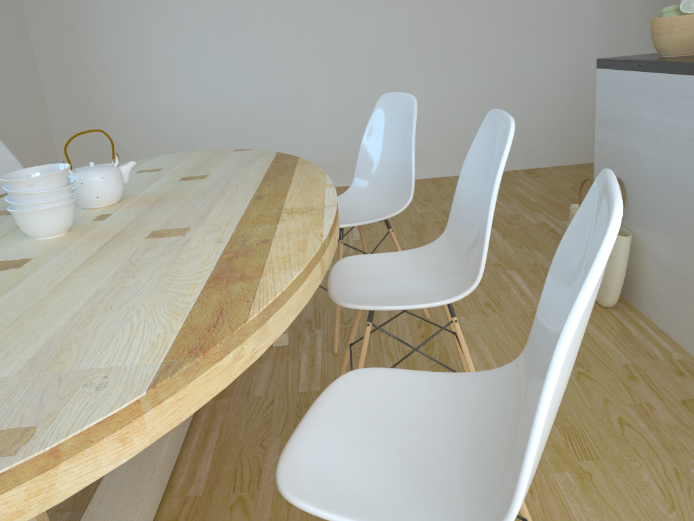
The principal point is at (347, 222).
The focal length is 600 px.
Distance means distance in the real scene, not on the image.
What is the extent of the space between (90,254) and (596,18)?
4.47 meters

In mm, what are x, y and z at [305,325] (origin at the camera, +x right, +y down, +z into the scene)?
(-171, 428, 2501)

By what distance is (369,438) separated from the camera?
1.02 metres

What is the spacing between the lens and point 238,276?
105cm

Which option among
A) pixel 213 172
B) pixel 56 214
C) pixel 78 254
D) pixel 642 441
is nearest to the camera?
pixel 78 254

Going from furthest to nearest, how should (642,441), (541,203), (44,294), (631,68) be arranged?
(541,203) → (631,68) → (642,441) → (44,294)

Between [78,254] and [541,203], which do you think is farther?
[541,203]

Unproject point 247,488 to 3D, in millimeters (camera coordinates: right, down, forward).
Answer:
(-263, 703, 1590)

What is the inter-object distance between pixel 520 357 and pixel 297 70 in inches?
154

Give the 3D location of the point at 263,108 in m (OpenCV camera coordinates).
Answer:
(-0.66, -0.90, 4.75)

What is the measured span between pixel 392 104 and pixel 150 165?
3.24ft

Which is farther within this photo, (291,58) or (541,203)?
(291,58)

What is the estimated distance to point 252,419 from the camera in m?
1.89

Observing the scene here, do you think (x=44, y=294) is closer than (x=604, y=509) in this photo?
Yes

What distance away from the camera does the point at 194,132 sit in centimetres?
479

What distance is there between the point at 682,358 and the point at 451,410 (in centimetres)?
132

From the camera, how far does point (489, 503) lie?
0.82 m

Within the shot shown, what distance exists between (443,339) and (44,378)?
1708 mm

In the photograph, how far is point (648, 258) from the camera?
2.25 m

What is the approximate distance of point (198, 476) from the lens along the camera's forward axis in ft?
5.42

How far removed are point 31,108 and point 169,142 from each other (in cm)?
101

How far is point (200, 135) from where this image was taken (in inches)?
189

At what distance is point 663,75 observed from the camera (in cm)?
202
